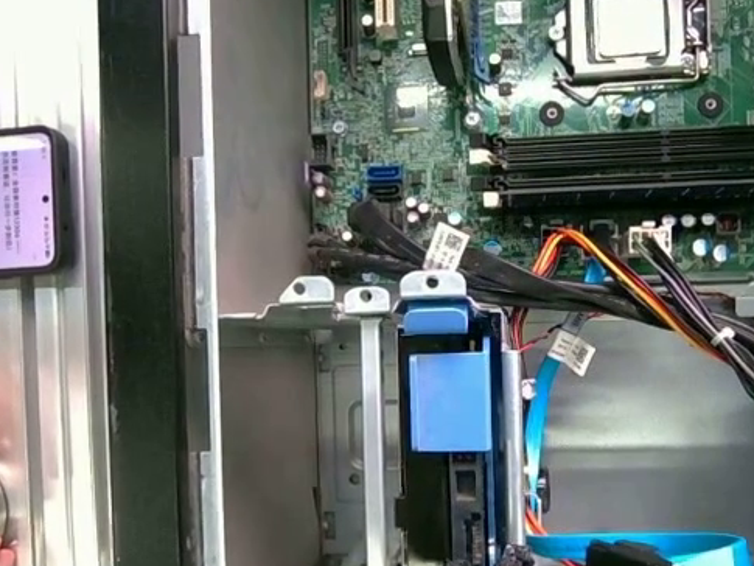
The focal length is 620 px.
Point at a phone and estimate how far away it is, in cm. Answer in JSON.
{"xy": [10, 196], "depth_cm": 33.0}
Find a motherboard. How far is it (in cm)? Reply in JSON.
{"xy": [507, 103], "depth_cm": 29.8}
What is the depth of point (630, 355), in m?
0.311
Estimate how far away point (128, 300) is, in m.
0.153
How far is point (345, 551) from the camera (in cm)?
31.9
